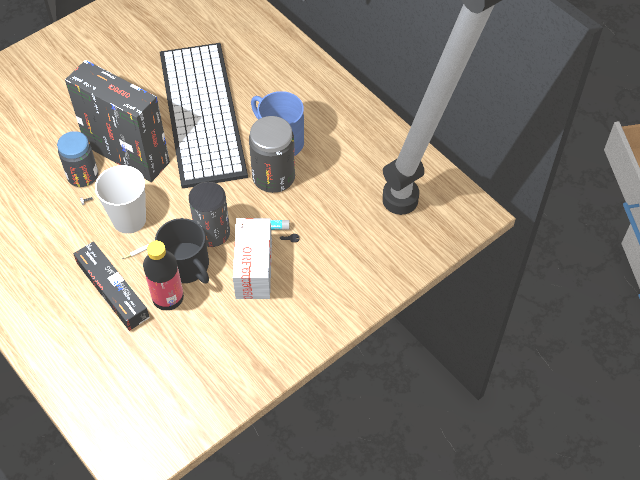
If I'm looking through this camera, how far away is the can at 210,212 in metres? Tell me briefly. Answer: 1.79 m, roughly.
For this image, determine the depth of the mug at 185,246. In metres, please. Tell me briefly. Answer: 1.88 m.
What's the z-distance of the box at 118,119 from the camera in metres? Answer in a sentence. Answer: It's about 1.85 m away.
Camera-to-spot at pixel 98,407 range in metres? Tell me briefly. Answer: 1.71 m.
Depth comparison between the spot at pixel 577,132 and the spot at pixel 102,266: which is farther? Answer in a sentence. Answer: I think the spot at pixel 577,132.
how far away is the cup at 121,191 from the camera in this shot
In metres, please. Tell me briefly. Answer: 1.90 m or so.
